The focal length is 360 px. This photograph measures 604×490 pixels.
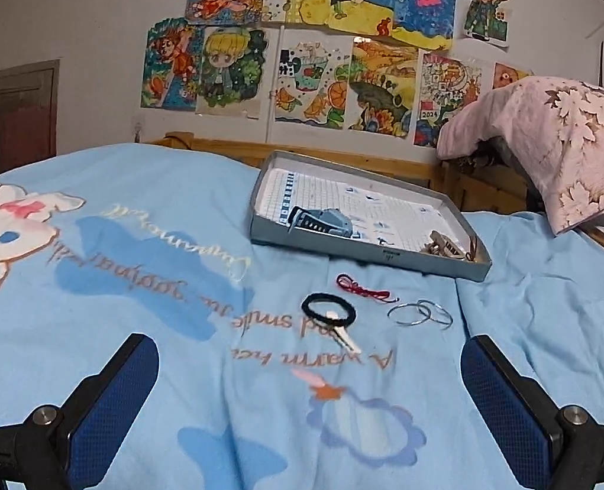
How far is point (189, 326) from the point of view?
0.922ft

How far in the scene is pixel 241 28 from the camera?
3.941 ft

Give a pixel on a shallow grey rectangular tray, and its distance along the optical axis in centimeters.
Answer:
[364,258], 47.0 centimeters

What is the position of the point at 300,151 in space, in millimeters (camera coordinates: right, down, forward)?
(-5, -351, 1334)

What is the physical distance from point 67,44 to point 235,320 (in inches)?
64.64

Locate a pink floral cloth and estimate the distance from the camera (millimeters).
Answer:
[571, 148], 572 millimeters

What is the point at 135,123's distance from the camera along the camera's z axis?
1.339 meters

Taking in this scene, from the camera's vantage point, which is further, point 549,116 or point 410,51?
point 410,51

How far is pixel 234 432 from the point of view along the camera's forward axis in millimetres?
200

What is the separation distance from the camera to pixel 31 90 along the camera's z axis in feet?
4.180

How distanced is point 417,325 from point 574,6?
1785mm

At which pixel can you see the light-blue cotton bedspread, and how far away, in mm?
(21,355), 181 mm

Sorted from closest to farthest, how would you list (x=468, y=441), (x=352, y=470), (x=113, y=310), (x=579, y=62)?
(x=352, y=470), (x=468, y=441), (x=113, y=310), (x=579, y=62)

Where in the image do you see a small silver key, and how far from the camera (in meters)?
(346, 338), 0.318 meters

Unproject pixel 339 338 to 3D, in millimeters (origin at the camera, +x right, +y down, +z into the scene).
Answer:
(34, 84, 318)

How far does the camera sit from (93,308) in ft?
0.813

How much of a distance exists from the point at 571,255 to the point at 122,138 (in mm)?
1559

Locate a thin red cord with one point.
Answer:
[364,287]

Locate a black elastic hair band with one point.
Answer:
[328, 309]

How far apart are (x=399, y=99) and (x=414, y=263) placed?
1.020 m

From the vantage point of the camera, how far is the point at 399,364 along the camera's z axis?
0.863 feet

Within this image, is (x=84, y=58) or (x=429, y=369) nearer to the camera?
(x=429, y=369)

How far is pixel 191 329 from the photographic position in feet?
0.917
